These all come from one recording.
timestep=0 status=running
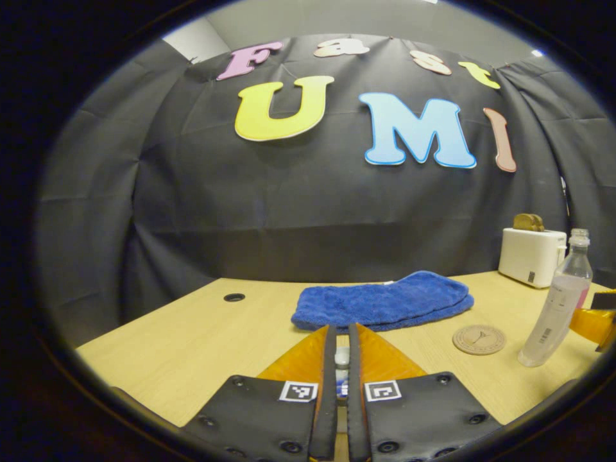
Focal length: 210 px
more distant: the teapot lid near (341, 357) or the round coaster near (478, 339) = the round coaster
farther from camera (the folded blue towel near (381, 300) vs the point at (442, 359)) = the folded blue towel near (381, 300)
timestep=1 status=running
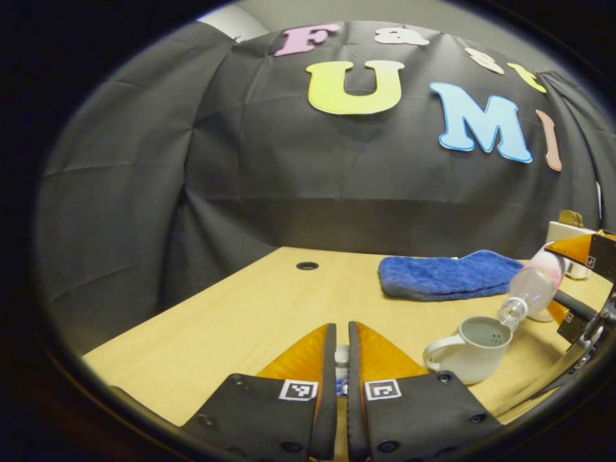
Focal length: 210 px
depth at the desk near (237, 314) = 30 cm
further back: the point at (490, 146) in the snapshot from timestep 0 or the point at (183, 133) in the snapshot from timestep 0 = the point at (183, 133) in the snapshot from timestep 0
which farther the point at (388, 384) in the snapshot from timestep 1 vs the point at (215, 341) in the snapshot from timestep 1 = the point at (215, 341) in the snapshot from timestep 1
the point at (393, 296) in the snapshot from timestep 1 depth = 36 cm
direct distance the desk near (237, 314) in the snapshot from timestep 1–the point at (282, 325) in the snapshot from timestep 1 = 8 cm
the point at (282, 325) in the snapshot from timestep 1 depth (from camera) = 28 cm
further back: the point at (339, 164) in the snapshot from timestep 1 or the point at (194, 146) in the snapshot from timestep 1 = the point at (194, 146) in the snapshot from timestep 1
